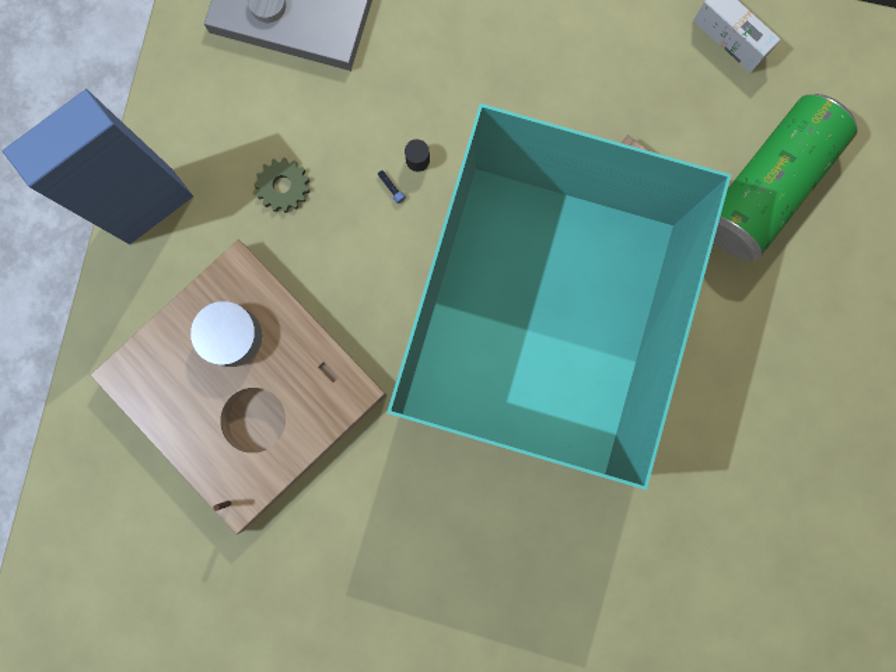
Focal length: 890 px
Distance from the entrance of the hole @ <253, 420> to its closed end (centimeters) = 3
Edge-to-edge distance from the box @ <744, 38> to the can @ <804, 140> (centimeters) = 4
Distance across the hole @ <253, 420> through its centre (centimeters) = 5
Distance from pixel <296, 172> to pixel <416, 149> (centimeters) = 10
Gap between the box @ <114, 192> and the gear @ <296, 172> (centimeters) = 5
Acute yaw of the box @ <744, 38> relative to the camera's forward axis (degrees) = 45
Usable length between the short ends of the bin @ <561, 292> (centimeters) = 21
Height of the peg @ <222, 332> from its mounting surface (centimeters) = 3
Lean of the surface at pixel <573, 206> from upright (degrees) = 89
